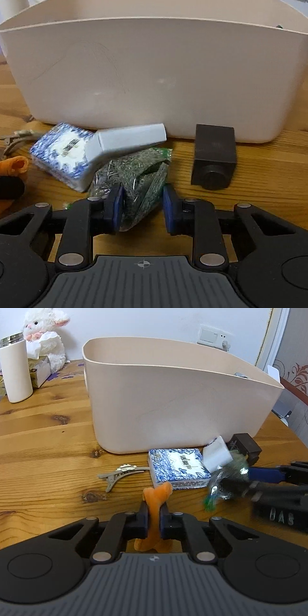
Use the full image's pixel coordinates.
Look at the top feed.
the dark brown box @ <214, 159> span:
5.1 cm
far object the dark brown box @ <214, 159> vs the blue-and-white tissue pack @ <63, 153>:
the blue-and-white tissue pack
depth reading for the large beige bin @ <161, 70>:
16.3 cm
